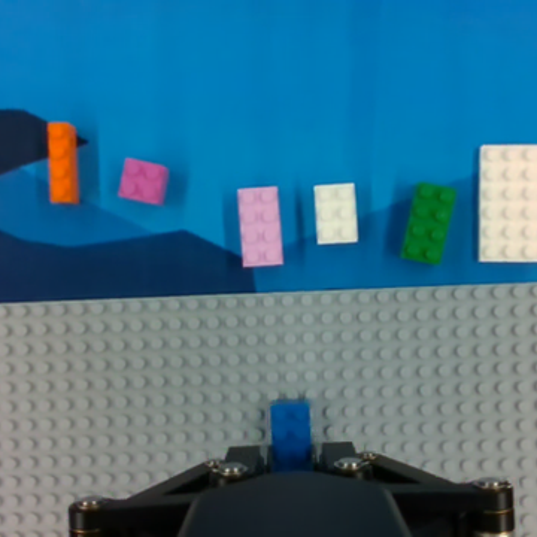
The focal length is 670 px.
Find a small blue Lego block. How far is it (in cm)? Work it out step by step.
Pixel: (290, 425)
Endpoints: (272, 437), (311, 435)
Apparent size = sqrt((311 - 272)**2 + (437 - 435)**2) = 39 px
True size ~ 1.5 cm
Depth = focal length * true size / apparent size = 670 * 1.5 / 39 = 25.8 cm
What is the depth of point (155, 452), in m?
0.29
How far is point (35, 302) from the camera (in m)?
0.29
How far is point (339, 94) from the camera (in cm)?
28.4
